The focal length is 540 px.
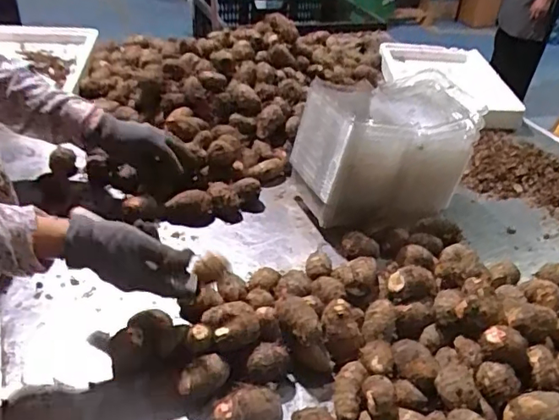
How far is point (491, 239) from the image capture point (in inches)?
35.70

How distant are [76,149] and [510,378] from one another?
0.738 m

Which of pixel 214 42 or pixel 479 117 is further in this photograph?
pixel 214 42

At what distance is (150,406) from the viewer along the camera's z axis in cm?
63.0

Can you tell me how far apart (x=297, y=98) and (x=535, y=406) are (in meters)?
0.727

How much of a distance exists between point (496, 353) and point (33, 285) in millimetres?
603

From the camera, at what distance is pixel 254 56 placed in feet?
3.543

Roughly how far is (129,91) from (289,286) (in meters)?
0.604

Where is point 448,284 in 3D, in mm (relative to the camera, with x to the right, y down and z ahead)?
(239, 106, 749)

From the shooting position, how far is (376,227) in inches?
34.71

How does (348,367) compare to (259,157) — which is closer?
(348,367)

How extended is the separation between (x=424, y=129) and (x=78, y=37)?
756 mm

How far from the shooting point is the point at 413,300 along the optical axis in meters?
0.720

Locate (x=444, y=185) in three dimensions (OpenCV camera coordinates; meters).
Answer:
(0.284, -0.043, 0.914)

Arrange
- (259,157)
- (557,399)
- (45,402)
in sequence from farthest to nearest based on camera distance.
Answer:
(259,157)
(45,402)
(557,399)

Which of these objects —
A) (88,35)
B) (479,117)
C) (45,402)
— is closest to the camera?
(45,402)

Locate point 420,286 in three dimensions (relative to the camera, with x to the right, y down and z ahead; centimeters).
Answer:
(19.1, 10.3, 71.8)

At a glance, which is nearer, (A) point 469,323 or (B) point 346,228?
(A) point 469,323

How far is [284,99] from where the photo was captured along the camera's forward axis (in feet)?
3.519

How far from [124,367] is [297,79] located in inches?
27.61

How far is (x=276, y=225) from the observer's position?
909mm

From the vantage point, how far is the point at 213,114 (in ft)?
3.516

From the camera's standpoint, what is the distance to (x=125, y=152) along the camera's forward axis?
873 millimetres
